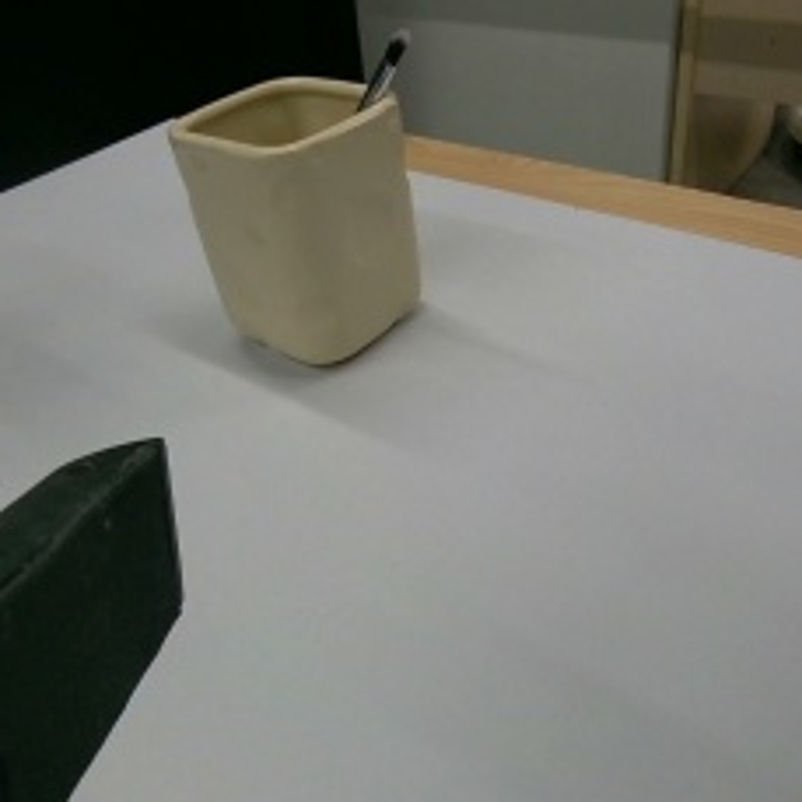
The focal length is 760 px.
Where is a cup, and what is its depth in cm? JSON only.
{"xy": [288, 155], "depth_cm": 29.0}
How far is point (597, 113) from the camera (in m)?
1.503
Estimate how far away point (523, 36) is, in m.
1.486
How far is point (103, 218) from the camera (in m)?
0.521
